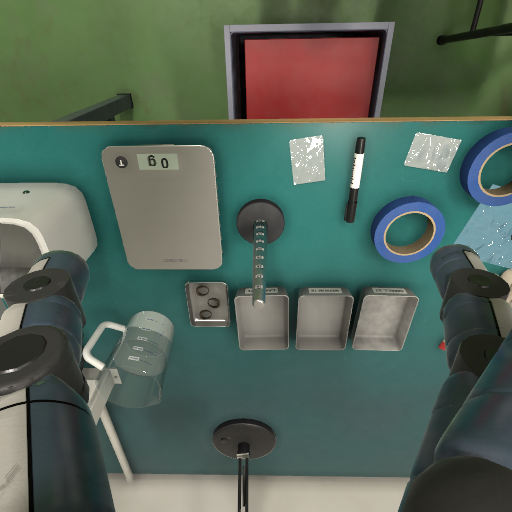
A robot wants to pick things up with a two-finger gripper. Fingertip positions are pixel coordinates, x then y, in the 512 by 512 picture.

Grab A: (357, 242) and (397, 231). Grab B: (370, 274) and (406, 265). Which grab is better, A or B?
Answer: A

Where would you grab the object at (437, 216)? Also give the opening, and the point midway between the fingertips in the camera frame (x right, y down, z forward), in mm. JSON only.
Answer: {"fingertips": [[419, 219], [442, 204]], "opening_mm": 42, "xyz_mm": [285, -71, 566]}

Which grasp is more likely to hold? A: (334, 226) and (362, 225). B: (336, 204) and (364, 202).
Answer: B

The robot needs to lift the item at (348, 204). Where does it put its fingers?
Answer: [[342, 180], [365, 180]]

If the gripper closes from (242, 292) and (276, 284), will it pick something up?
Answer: Yes

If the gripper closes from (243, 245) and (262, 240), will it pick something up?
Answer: No

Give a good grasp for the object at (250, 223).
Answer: [[243, 287], [274, 288]]

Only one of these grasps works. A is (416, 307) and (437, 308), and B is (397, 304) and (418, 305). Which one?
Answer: B

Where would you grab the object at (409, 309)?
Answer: [[391, 315], [422, 298]]

